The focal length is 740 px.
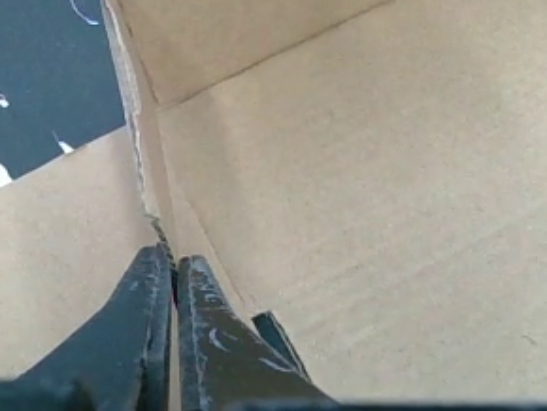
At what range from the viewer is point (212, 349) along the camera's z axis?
0.095 meters

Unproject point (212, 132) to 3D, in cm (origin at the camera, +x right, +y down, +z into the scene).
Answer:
(-1.5, -1.8, 18.1)

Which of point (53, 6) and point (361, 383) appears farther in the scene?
point (53, 6)

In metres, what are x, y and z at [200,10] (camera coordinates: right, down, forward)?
(-0.017, -0.044, 0.165)

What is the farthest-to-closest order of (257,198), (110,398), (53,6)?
(53,6), (257,198), (110,398)

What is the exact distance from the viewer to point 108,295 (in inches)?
6.52

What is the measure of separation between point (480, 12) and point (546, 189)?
50mm

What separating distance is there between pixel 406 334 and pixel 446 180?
0.038 meters

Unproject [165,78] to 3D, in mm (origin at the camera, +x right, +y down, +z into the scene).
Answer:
(-27, -31, 177)

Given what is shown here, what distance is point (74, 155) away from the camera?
182mm

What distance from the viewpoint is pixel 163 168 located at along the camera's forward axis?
0.567 ft

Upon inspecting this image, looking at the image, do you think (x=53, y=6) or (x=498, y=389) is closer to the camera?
(x=498, y=389)

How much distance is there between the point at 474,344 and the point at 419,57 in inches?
2.82

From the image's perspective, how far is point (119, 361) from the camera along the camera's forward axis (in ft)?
0.294

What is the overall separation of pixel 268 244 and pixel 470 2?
8.3 cm

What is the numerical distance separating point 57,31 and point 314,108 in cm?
7.7

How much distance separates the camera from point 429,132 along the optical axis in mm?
178

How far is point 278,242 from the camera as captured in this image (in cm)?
16.9

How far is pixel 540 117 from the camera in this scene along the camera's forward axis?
0.584 ft

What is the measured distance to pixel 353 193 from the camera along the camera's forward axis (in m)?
0.173

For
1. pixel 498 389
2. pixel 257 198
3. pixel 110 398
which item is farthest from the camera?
pixel 257 198
